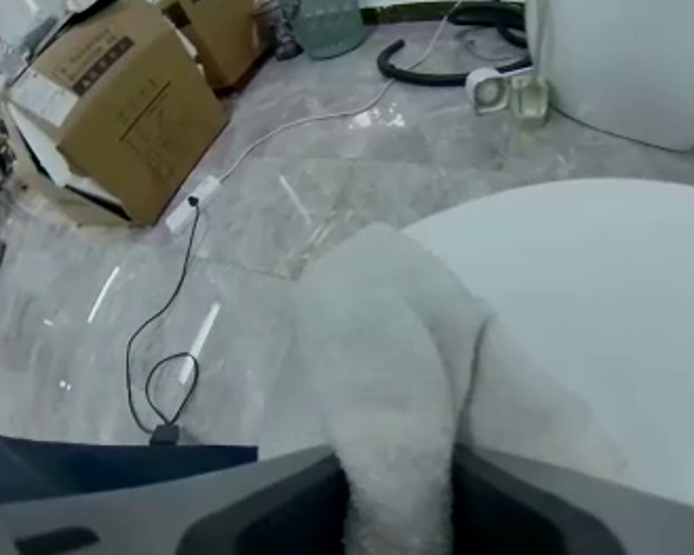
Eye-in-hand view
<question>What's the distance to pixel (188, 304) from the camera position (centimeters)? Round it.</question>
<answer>86</answer>
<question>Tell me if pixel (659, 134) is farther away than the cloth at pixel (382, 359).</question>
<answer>Yes</answer>
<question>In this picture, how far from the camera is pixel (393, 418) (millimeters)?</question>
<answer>89</answer>
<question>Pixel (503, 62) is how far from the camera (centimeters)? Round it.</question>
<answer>93</answer>
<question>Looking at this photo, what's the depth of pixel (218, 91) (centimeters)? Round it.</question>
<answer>141</answer>
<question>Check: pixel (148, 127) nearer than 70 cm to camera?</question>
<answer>No</answer>
